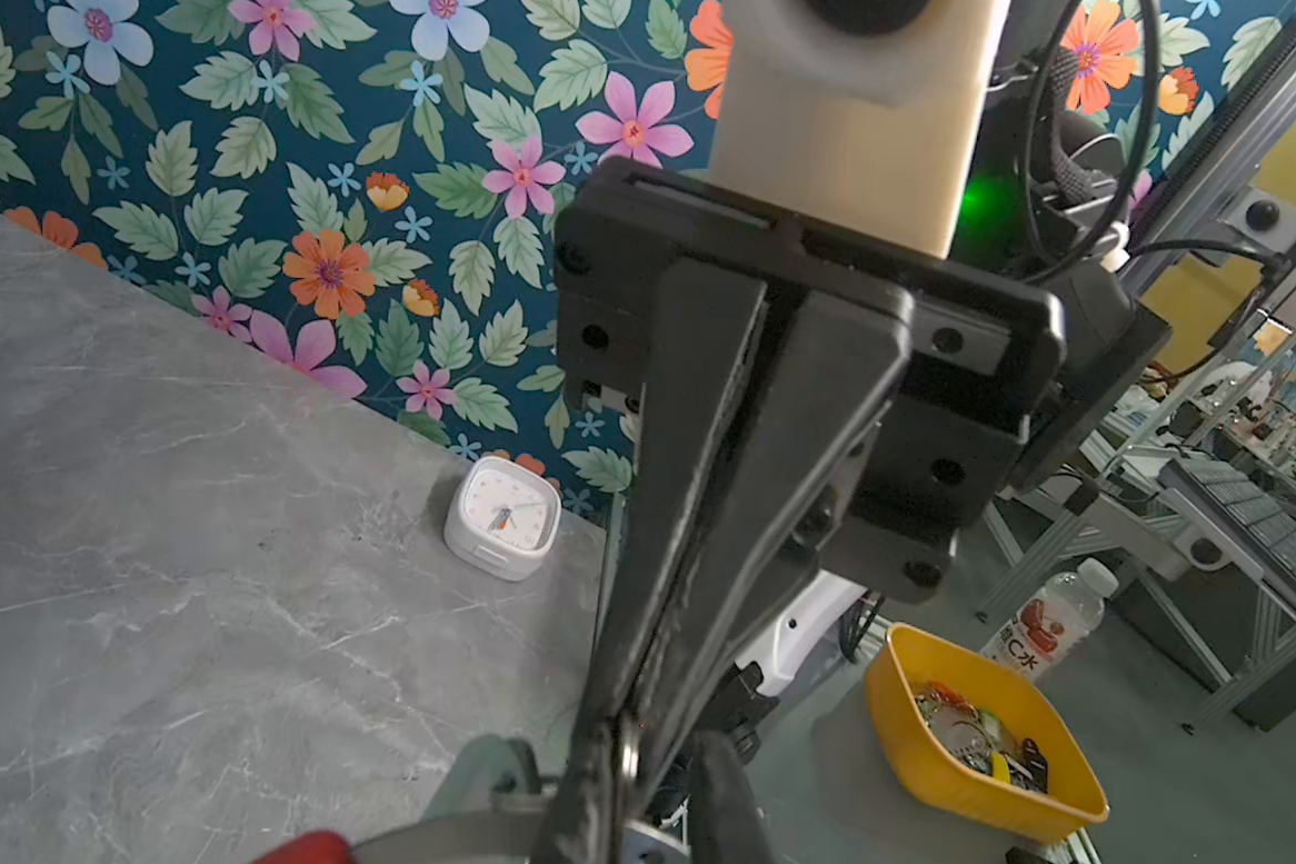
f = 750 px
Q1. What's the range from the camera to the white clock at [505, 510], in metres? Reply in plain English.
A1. From where the picture was taken, the white clock at [505, 510] is about 0.653 m away.

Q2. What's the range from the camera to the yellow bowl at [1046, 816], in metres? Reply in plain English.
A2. From where the picture was taken, the yellow bowl at [1046, 816] is about 0.701 m away.

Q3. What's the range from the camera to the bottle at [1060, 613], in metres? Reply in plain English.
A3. From where the picture was taken, the bottle at [1060, 613] is about 0.871 m away.

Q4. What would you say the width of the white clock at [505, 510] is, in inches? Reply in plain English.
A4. Measured across, the white clock at [505, 510] comes to 3.6 in.

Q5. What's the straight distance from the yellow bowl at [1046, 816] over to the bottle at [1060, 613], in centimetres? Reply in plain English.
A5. The estimated distance from the bottle at [1060, 613] to the yellow bowl at [1046, 816] is 23.5 cm.

